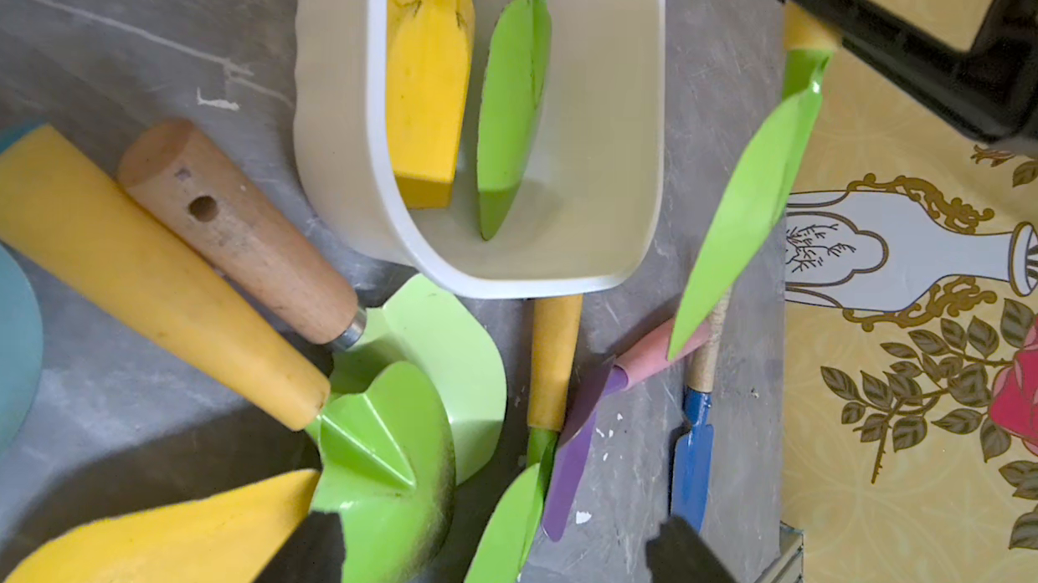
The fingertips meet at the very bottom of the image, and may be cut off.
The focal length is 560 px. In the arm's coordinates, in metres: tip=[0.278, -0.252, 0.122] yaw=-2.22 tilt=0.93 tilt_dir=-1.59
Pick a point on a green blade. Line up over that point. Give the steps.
Green blade: pixel (768, 166)
Going straight down, the gripper lands at: (206, 410)
Gap right in the picture ≈ 0.132 m
Gap up in the picture ≈ 0.073 m
Picture right, in the arm's axes = (cos(yaw), sin(yaw)) = (cos(-2.22), sin(-2.22)) = (-0.605, -0.797)
Picture up, in the arm's axes = (-sin(yaw), cos(yaw)) = (0.797, -0.605)
Move = gap right × picture right + gap up × picture up = 0.132 × (-0.605, -0.797) + 0.073 × (0.797, -0.605) = (-0.022, -0.149) m
New position = tip + move = (0.278, -0.252) + (-0.022, -0.149) = (0.256, -0.401) m
Length of the move = √((-0.022)² + (-0.149)²) = 0.151 m
Already lined up (within 0.02 m)? 0.151 ≥ 0.02, so no
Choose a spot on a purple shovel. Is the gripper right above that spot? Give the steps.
Purple shovel: pixel (639, 360)
Going straight down, the gripper lands at: (206, 410)
Gap right in the picture ≈ 0.250 m
Gap up in the picture ≈ -0.019 m (measured parallel to the ground, though from here the point appears above the landing spot)
Picture right, in the arm's axes = (cos(yaw), sin(yaw)) = (cos(-2.22), sin(-2.22)) = (-0.605, -0.797)
Picture up, in the arm's axes = (-sin(yaw), cos(yaw)) = (0.797, -0.605)
Move = gap right × picture right + gap up × picture up = 0.250 × (-0.605, -0.797) + (-0.019) × (0.797, -0.605) = (-0.166, -0.188) m
New position = tip + move = (0.278, -0.252) + (-0.166, -0.188) = (0.112, -0.440) m
Length of the move = √((-0.166)² + (-0.188)²) = 0.251 m
Lined up (within 0.02 m)? 0.251 ≥ 0.02, so no
